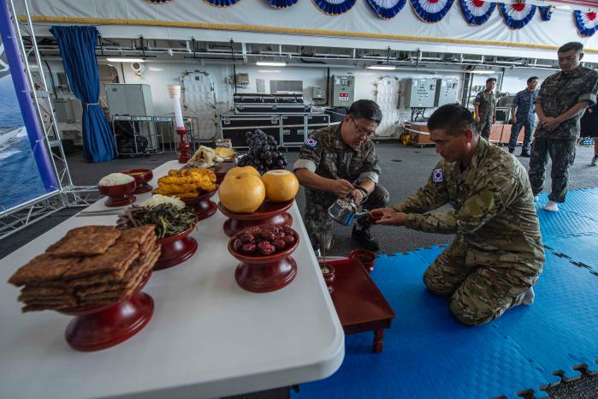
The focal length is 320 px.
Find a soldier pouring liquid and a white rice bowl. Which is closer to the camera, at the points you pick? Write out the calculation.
Soldier pouring liquid: pixel (342, 174), depth ≈ 185.9 cm
White rice bowl: pixel (115, 179), depth ≈ 103.1 cm
Comparison: 103.1 < 185.9
Answer: white rice bowl
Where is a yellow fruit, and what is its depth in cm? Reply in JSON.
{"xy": [242, 193], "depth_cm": 73.6}
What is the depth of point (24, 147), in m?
2.395
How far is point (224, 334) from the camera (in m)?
0.549
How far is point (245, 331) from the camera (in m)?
0.555
